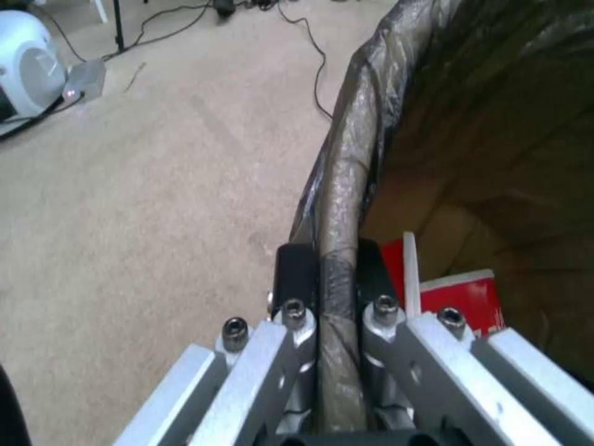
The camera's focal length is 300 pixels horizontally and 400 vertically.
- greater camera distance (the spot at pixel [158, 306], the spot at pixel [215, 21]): The spot at pixel [215, 21].
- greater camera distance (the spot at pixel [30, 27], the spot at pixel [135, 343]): The spot at pixel [30, 27].
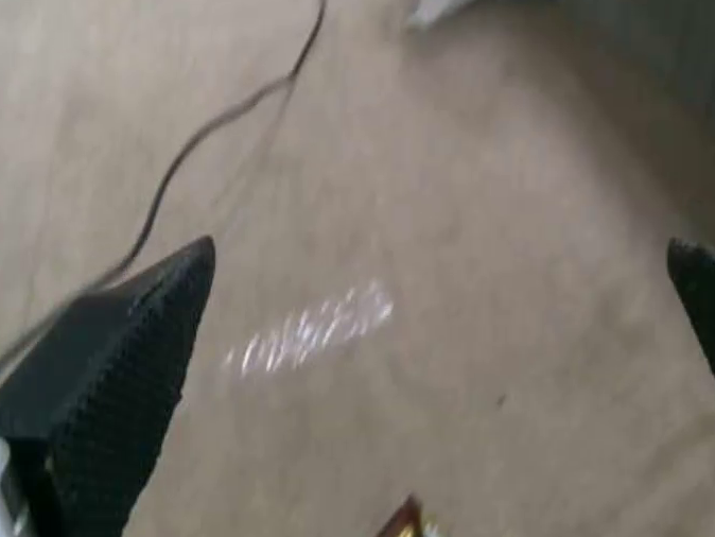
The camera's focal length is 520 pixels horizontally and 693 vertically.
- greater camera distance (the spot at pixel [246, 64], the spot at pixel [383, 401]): The spot at pixel [246, 64].
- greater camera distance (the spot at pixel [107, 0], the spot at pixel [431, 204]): The spot at pixel [107, 0].
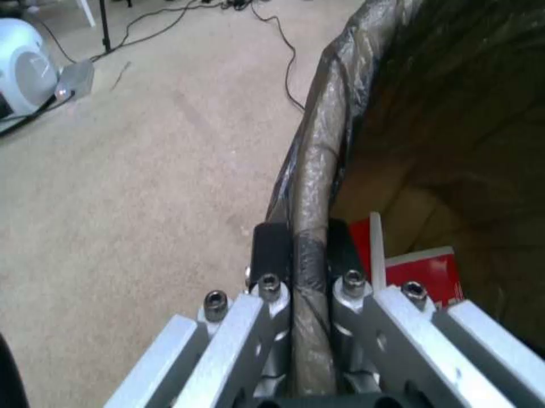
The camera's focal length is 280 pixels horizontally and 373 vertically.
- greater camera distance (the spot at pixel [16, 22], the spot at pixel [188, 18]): The spot at pixel [188, 18].
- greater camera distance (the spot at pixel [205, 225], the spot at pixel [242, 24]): The spot at pixel [242, 24].
